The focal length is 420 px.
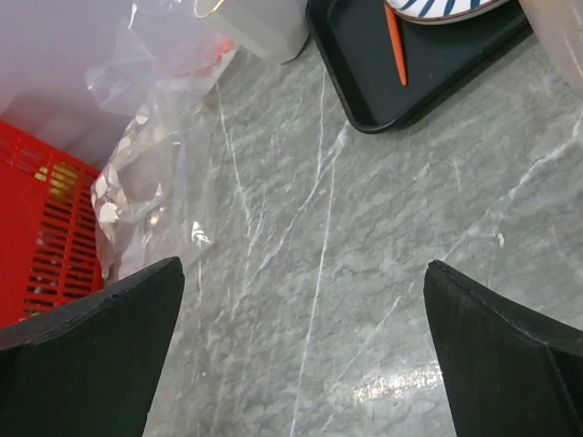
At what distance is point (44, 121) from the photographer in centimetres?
74.4

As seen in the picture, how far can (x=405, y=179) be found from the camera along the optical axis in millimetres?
339

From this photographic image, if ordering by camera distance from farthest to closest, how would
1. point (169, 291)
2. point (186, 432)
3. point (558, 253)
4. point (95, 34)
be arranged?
point (95, 34) → point (186, 432) → point (558, 253) → point (169, 291)

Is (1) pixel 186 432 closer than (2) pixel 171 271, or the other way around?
(2) pixel 171 271

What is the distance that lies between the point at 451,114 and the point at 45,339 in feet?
1.036

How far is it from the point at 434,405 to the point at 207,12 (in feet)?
1.326

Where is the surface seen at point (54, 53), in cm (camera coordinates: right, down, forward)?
(-34.5, -24.1, 62.8)

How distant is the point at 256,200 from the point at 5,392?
1.339 feet

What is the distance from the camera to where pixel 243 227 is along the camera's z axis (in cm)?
47.8

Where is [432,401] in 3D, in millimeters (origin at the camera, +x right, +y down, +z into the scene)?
(93, 120, 272)

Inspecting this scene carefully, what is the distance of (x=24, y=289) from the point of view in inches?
23.93

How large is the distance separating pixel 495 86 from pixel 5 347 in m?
0.328

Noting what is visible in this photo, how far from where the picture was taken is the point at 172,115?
70.6 centimetres

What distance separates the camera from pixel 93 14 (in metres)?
0.581

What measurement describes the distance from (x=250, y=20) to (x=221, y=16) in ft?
0.099

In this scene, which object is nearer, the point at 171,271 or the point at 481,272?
the point at 171,271

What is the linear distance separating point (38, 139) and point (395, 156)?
2.044ft

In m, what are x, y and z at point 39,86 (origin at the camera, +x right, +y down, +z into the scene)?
(-0.394, -0.207, 0.677)

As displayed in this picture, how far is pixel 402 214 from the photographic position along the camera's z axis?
331mm

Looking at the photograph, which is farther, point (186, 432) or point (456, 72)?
point (186, 432)

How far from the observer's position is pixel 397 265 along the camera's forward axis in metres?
0.321

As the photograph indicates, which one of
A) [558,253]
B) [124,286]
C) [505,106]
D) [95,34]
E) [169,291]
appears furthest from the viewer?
[95,34]

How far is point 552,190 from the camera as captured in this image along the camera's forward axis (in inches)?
10.04
